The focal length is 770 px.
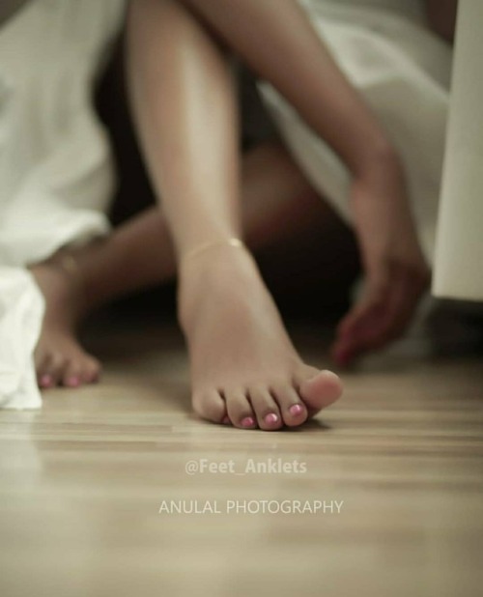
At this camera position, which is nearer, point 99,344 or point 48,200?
point 48,200

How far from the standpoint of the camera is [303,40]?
2.46 feet

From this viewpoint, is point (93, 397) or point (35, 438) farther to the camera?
point (93, 397)

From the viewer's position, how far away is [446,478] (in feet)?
1.43

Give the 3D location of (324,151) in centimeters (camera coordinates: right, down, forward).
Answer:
(9, -16, 82)

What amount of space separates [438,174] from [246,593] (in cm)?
58

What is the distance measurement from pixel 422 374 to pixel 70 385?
34 centimetres

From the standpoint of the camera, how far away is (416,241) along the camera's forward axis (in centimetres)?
77

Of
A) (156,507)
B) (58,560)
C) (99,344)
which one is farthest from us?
(99,344)

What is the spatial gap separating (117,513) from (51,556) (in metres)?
0.06

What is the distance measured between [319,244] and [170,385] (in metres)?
0.39

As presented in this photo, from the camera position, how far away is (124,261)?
867mm

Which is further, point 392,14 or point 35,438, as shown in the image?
point 392,14

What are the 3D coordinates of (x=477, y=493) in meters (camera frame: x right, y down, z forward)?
(0.13, 0.11, 0.41)

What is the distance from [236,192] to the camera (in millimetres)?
729

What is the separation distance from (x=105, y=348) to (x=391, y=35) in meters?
0.50

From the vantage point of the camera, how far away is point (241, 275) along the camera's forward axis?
66cm

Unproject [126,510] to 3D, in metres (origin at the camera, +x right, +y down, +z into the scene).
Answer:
(-0.06, 0.11, 0.39)

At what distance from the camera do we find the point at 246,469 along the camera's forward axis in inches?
17.9

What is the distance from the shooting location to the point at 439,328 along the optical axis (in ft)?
3.20

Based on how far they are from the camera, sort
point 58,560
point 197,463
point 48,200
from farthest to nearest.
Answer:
1. point 48,200
2. point 197,463
3. point 58,560

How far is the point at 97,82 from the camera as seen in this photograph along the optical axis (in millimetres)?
979

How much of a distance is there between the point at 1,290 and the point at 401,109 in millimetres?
438
